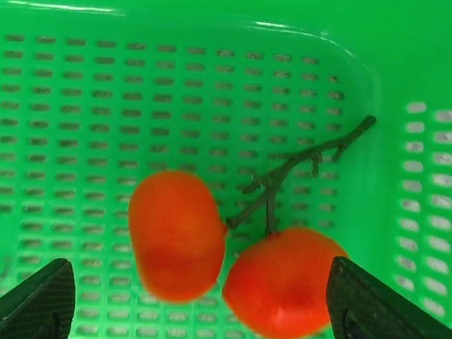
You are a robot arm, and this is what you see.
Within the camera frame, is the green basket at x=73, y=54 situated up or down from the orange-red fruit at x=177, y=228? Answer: Up.
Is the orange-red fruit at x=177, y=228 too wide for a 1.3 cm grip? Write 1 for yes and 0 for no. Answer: 1
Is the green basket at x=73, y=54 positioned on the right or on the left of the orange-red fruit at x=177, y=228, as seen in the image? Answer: Left.
